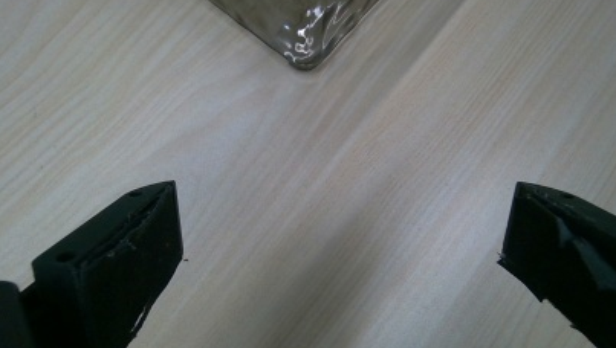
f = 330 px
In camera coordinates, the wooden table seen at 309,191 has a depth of 0.16m.
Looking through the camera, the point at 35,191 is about 0.15m away.
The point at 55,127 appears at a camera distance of 0.16m.
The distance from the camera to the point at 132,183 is 0.16m.
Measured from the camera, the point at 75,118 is 0.16m away.
